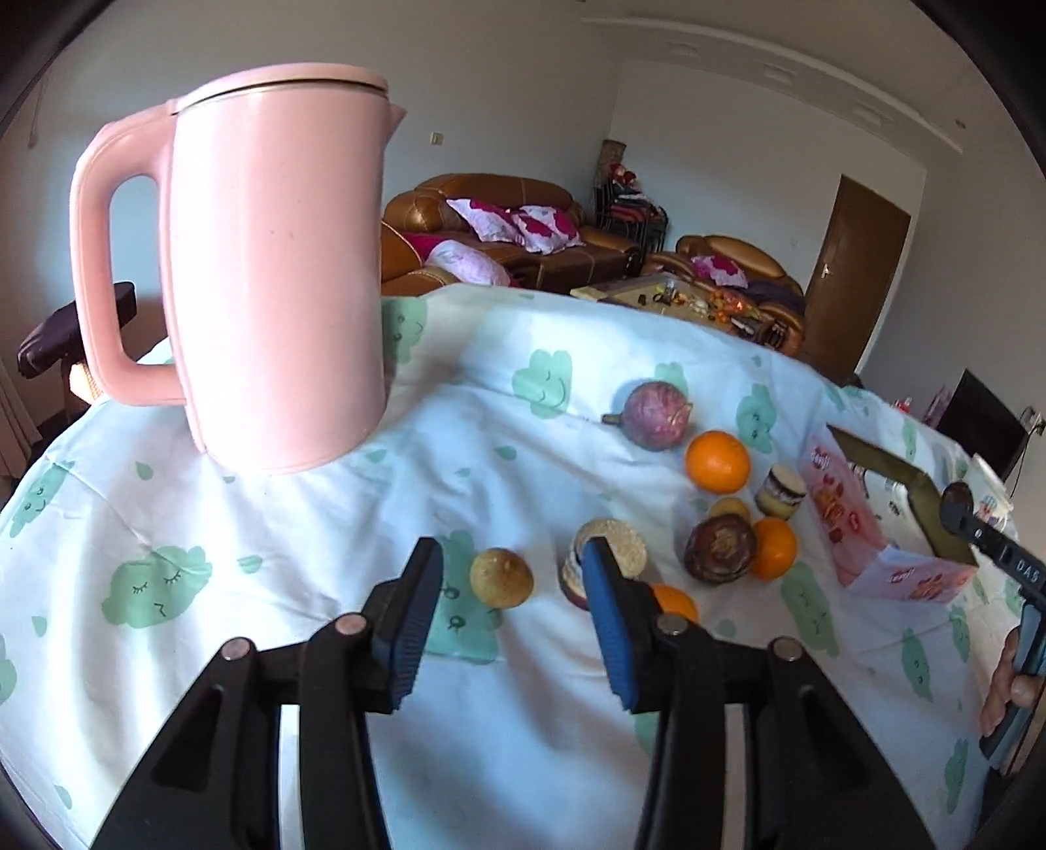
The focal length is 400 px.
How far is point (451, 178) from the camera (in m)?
2.234
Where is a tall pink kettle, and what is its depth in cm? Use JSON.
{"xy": [275, 274], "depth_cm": 14.6}
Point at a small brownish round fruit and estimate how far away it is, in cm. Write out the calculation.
Location: (501, 577)
Edges: (472, 587), (529, 568)
Size in the image = √((529 - 472)² + (587 - 568)²) = 60 px
Actual size ≈ 2.5 cm
Distance = focal length × actual size / size in the image = 400 × 2.5 / 60 = 16.7 cm
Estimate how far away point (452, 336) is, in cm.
28.7
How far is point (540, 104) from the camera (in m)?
2.517
